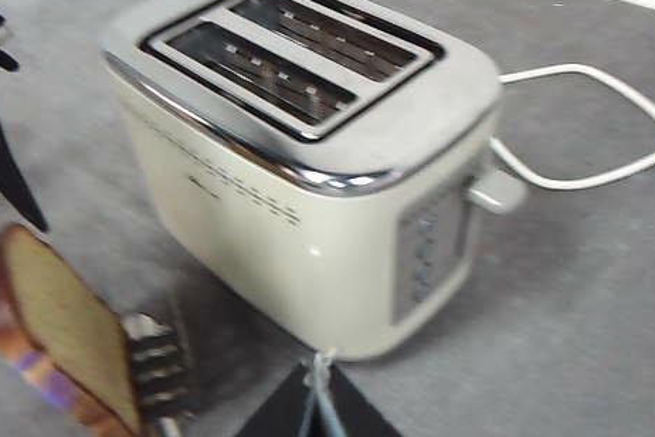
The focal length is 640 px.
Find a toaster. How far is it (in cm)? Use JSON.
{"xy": [311, 126], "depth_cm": 33.8}
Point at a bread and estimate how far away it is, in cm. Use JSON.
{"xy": [47, 322], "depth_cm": 33.8}
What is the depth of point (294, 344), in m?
0.47
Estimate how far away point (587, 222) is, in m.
0.53
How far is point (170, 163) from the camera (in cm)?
42.5
